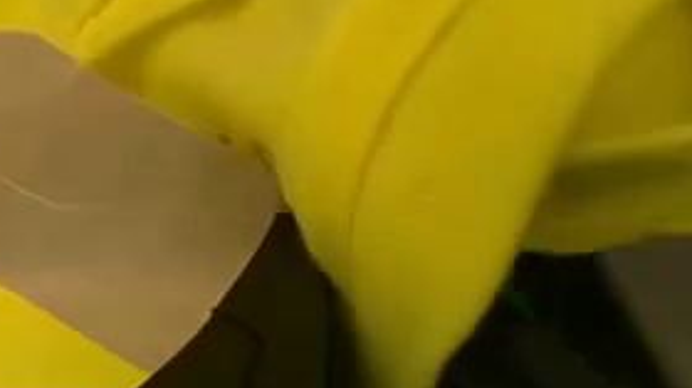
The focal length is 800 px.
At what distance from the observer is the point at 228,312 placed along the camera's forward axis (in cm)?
7.5

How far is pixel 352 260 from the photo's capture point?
89mm

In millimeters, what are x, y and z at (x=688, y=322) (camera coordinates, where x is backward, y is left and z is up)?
(-234, -91, -34)

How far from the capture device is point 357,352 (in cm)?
9.3

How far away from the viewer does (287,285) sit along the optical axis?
0.082 metres

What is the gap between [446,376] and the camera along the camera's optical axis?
6.8cm

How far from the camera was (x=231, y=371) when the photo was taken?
2.53 inches

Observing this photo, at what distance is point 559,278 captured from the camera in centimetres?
23.5

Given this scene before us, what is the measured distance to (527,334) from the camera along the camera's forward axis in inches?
2.93
